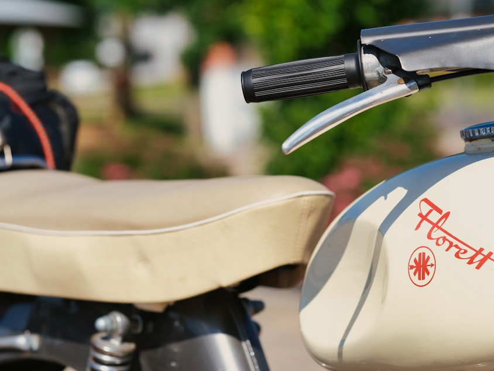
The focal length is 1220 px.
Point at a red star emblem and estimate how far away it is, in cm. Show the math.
Location: (421, 266)
Opposite edges: (419, 286), (424, 246)
Apparent size = √((424 − 419)² + (286 − 246)²) = 40 px
Real size ≈ 4.0 cm
Depth = focal length × real size ÷ apparent size = 1220 × 4.0 ÷ 40 = 122.0 cm
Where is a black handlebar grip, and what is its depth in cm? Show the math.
Location: (301, 78)
Opposite edges: (242, 87), (361, 70)
Apparent size = √((361 − 242)² + (87 − 70)²) = 120 px
Real size ≈ 12.5 cm
Depth = focal length × real size ÷ apparent size = 1220 × 12.5 ÷ 120 = 127.1 cm
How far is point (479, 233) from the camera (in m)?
1.179
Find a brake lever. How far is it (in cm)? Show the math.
Location: (352, 108)
Opposite edges: (281, 146), (426, 77)
Apparent size = √((426 − 281)² + (146 − 77)²) = 161 px
Real size ≈ 15.9 cm
Depth = focal length × real size ÷ apparent size = 1220 × 15.9 ÷ 161 = 120.5 cm
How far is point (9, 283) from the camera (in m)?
1.604
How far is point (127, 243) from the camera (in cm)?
148.7
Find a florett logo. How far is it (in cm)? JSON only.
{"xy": [449, 238], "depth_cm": 119.4}
